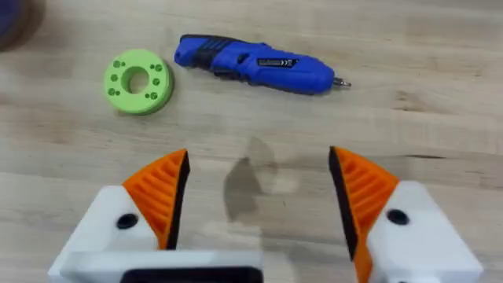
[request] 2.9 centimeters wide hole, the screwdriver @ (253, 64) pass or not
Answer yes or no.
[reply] No.
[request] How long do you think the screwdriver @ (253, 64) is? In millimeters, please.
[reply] 221 millimeters.
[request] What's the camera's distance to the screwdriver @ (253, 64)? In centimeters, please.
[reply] 35.0 centimeters.
